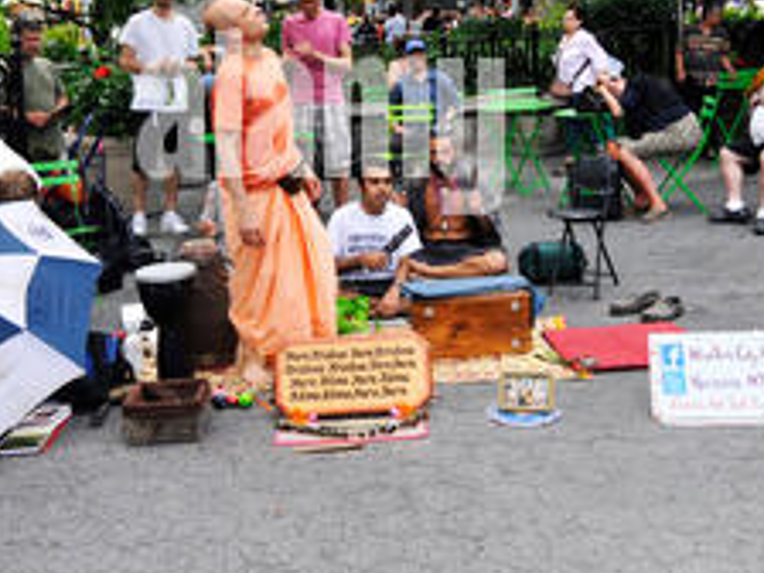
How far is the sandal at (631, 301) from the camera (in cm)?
640.6
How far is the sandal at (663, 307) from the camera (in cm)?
621.9
